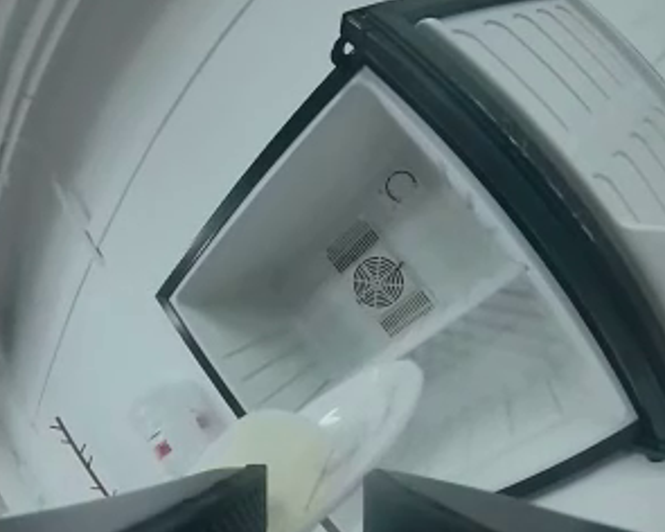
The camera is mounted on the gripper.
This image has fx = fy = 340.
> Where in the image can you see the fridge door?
x=598, y=174
